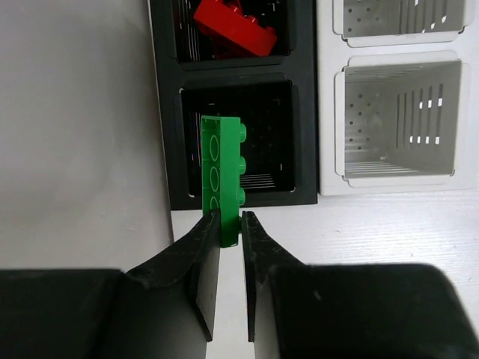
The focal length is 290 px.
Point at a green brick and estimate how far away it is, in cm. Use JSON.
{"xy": [222, 168], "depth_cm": 13.5}
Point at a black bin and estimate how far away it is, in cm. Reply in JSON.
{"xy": [168, 149], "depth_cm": 20.6}
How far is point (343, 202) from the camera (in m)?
0.337
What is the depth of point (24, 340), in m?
0.029
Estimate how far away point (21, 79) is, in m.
0.153
